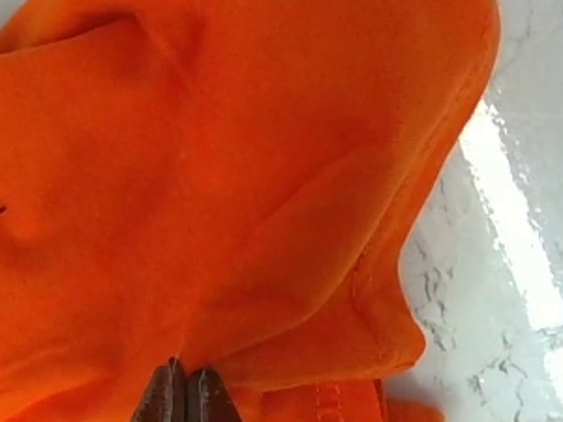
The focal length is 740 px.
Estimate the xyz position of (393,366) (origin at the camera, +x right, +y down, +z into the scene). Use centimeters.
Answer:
(2.8, 4.0, 18.8)

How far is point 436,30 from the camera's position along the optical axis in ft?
0.54

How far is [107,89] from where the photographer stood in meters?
0.18

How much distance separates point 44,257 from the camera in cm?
18.8

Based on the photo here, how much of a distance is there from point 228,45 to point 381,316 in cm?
7.7

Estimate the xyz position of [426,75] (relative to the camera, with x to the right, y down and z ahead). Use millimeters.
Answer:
(31, -29, 165)

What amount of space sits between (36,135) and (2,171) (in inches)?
0.55

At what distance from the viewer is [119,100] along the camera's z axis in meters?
0.18

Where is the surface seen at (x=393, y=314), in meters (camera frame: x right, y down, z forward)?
(0.028, 0.027, 0.190)

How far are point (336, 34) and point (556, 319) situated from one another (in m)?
0.09

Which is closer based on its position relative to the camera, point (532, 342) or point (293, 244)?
point (293, 244)

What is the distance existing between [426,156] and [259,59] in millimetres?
46

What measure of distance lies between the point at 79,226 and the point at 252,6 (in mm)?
70

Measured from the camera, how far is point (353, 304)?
0.618 ft

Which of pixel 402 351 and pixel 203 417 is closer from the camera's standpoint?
pixel 203 417

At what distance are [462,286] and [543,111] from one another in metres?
0.05

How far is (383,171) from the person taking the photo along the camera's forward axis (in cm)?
17.0

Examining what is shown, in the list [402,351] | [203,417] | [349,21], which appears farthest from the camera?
[402,351]

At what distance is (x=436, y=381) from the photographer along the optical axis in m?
0.20

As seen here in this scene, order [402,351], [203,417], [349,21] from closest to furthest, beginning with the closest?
[203,417]
[349,21]
[402,351]

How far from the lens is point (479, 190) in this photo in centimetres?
18.8

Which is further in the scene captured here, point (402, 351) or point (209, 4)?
point (402, 351)

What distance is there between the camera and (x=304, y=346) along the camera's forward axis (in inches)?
7.20
